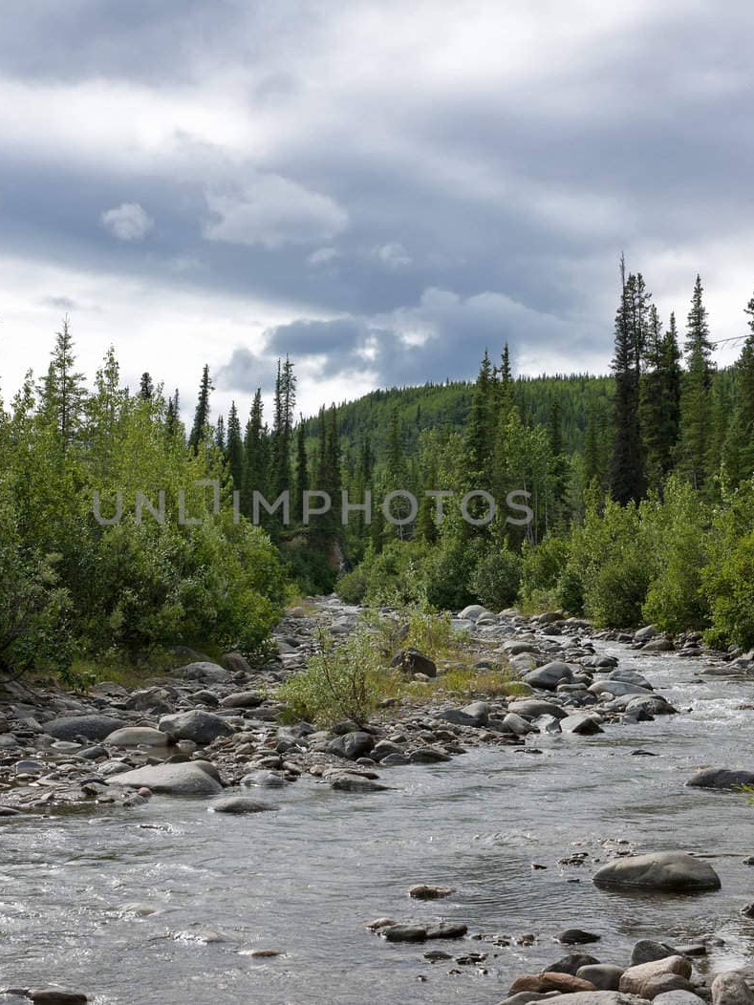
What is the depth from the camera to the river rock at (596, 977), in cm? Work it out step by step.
Edges: (574, 975), (621, 976)
Real span parallel to the image plane ≈ 28.9 cm
Span in the image = √((621 − 574)² + (976 − 975)²) = 47 px
Focal length ≈ 1020 px
Distance = focal length × real span ÷ span in the image = 1020 × 28.9 ÷ 47 = 627.2 cm
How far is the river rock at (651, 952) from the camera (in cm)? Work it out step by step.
Edges: (630, 962), (678, 951)
Real span parallel to the image plane ≈ 33.1 cm
Span in the image = √((678 − 630)² + (962 − 951)²) = 49 px
Distance = focal length × real span ÷ span in the image = 1020 × 33.1 ÷ 49 = 689.0 cm
